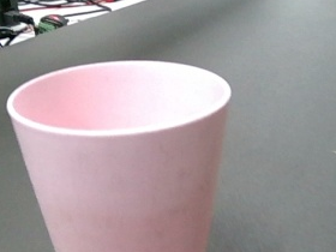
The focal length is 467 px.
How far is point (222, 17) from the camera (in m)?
0.733
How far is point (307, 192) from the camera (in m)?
0.252
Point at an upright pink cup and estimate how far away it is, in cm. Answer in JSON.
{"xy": [121, 186], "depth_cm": 13.7}
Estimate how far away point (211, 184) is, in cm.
16.2
